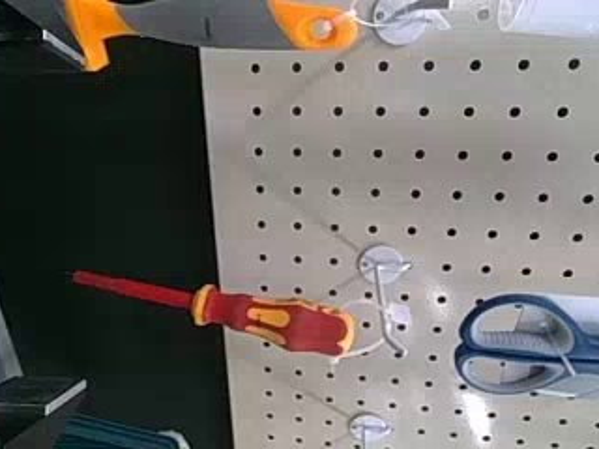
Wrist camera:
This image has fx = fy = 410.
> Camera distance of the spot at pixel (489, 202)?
The range from the camera to the spot at pixel (489, 202) is 29.5 cm.
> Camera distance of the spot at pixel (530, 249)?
The range from the camera to the spot at pixel (530, 249) is 30.3 cm.
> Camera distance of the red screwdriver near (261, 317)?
The range from the camera to the red screwdriver near (261, 317) is 24.7 cm.
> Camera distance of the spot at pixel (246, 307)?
The range from the camera to the spot at pixel (246, 307) is 25.1 cm.
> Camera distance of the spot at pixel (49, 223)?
The range from the camera to the spot at pixel (49, 223) is 36.2 cm.
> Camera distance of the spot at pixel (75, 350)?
The range from the camera to the spot at pixel (75, 350) is 41.6 cm.
